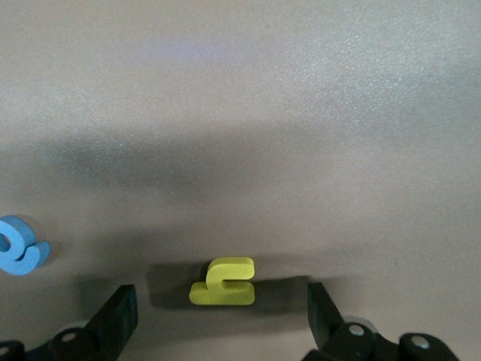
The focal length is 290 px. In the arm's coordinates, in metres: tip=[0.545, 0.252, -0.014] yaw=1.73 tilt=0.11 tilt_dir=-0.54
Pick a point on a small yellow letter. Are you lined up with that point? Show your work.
Small yellow letter: at (223, 282)
Spot straight below the gripper: (222, 287)
Error right in the picture ≈ 0.002 m
Error up in the picture ≈ 0.011 m
Picture right, in the arm's axes = (cos(yaw), sin(yaw)) = (cos(1.73), sin(1.73)) = (-0.159, 0.987)
Picture up, in the arm's axes = (-sin(yaw), cos(yaw)) = (-0.987, -0.159)
Move = error right × picture right + error up × picture up = 0.002 × (-0.159, 0.987) + 0.011 × (-0.987, -0.159) = (-0.011, 0.000) m
Target = tip + move = (0.545, 0.252) + (-0.011, 0.000) = (0.534, 0.252) m
Distance to move = √((-0.011)² + 0.000²) = 0.011 m
Lined up (within 0.02 m)? 0.011 < 0.02, so yes
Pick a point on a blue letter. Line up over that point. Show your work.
Blue letter: at (19, 246)
Spot straight below the gripper: (222, 287)
Error right in the picture ≈ -0.101 m
Error up in the picture ≈ 0.030 m
Picture right, in the arm's axes = (cos(yaw), sin(yaw)) = (cos(1.73), sin(1.73)) = (-0.159, 0.987)
Picture up, in the arm's axes = (-sin(yaw), cos(yaw)) = (-0.987, -0.159)
Move = error right × picture right + error up × picture up = -0.101 × (-0.159, 0.987) + 0.030 × (-0.987, -0.159) = (-0.014, -0.104) m
Target = tip + move = (0.545, 0.252) + (-0.014, -0.104) = (0.531, 0.148) m
Distance to move = √((-0.014)² + (-0.104)²) = 0.105 m
Lined up before the move (within 0.02 m)? 0.105 ≥ 0.02, so no
